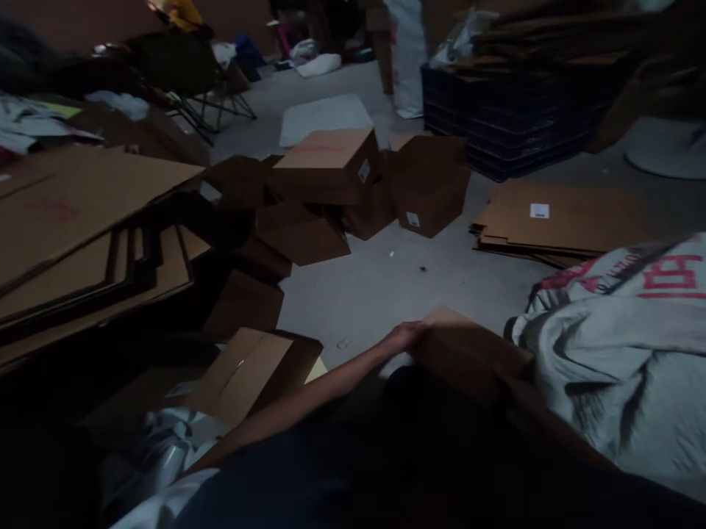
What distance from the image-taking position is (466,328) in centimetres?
44.7

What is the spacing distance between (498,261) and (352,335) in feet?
1.87

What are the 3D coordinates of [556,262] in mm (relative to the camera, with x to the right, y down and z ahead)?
(617, -6, 601)

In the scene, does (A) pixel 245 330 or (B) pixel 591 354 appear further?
(A) pixel 245 330

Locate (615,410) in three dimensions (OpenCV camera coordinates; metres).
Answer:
(0.430, 0.321, 0.307)

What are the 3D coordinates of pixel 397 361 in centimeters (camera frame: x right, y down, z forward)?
(13.0, 37.1, 64.4)

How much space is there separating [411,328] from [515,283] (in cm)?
41.8

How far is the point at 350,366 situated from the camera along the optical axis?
15.81 inches

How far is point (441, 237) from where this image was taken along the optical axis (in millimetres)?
829

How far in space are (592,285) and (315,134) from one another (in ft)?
2.87

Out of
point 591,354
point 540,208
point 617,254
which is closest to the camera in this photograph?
point 591,354

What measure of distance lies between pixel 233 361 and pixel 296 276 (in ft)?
1.44

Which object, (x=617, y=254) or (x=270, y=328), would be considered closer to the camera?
(x=617, y=254)

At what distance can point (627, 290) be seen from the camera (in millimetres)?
344

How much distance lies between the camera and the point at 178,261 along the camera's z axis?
1.793ft

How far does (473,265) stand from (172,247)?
80.9cm

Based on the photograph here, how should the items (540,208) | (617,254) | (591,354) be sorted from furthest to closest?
(540,208), (617,254), (591,354)

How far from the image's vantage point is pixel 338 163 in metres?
0.58

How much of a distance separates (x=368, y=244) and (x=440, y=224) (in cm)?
29.9

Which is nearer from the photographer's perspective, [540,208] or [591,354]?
[591,354]

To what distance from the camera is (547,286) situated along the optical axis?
1.694 feet

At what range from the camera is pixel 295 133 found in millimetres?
1043

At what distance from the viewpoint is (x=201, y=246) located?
1.909ft
